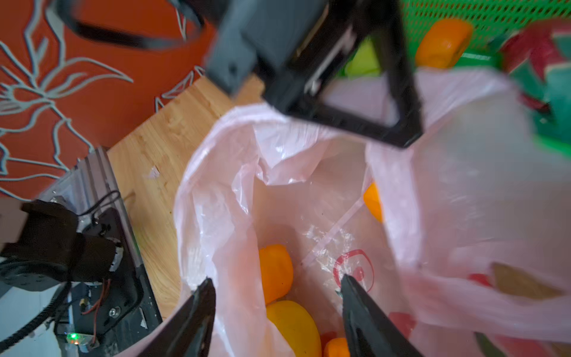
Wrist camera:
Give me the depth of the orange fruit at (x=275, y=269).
~21.1 centimetres
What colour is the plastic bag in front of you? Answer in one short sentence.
The plastic bag is mostly white.
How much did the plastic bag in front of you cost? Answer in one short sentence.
I can't tell the bag's price from this photo.
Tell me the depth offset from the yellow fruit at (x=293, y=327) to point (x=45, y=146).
~26.3 centimetres
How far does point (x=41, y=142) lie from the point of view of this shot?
~43.6 centimetres
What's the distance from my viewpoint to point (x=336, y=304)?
~23.6 centimetres
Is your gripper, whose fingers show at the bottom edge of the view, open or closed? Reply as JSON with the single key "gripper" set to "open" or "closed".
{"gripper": "open"}
